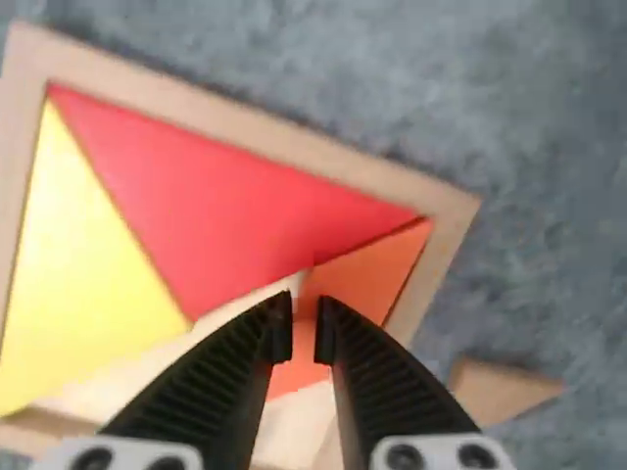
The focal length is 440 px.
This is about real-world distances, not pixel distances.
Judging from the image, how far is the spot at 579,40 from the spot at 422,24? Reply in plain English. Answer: Approximately 0.041 m.
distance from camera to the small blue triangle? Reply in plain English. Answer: No small blue triangle in view, so I can't say.
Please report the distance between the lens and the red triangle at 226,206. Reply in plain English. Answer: I'd say 0.126 m.
